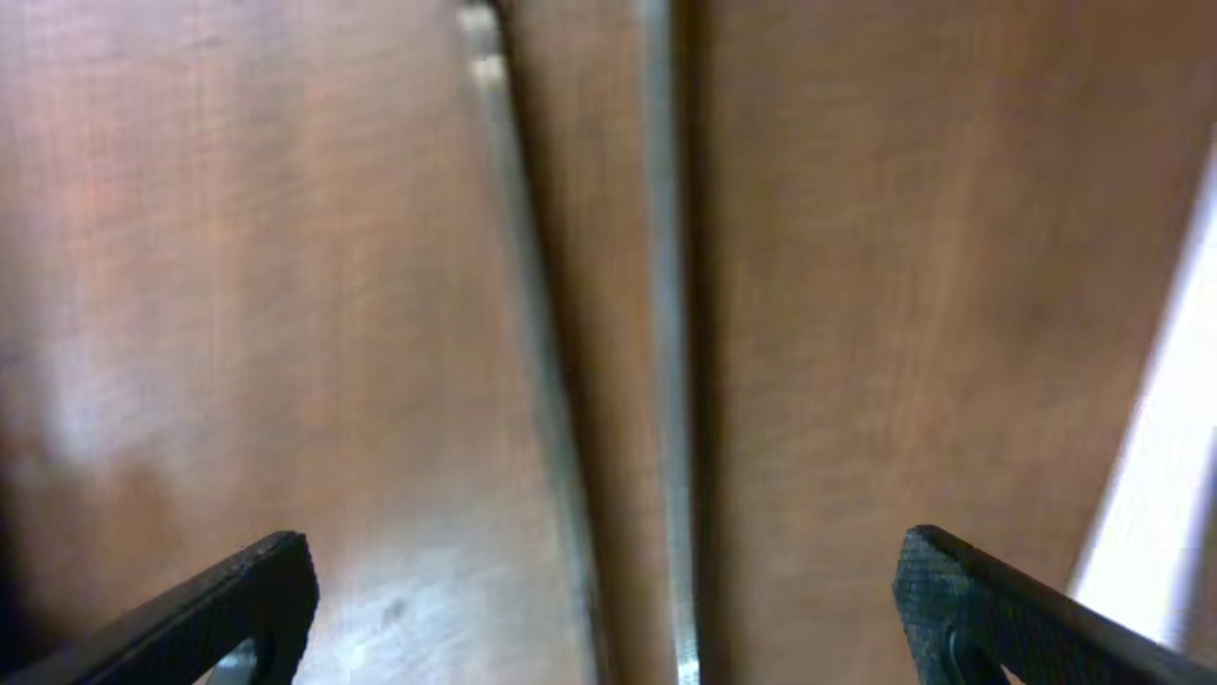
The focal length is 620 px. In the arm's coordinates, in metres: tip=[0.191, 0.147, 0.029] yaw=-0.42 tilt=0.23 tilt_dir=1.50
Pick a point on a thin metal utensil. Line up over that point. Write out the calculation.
Thin metal utensil: at (556, 410)
Spot straight below the gripper: (622, 452)
Error right in the image ≈ -0.014 m
Error up in the image ≈ 0.010 m
Image right, in the arm's axes = (cos(yaw), sin(yaw)) = (cos(-0.42), sin(-0.42)) = (0.913, -0.408)
Image up, in the arm's axes = (-sin(yaw), cos(yaw)) = (0.408, 0.913)
Move = error right · image right + error up · image up = -0.014 · (0.913, -0.408) + 0.010 · (0.408, 0.913) = (-0.009, 0.015) m
Target = tip + move = (0.191, 0.147) + (-0.009, 0.015) = (0.182, 0.162) m
Length of the move = √((-0.009)² + 0.015²) = 0.017 m
Lined up before the move (within 0.02 m)? 0.017 < 0.02, so yes
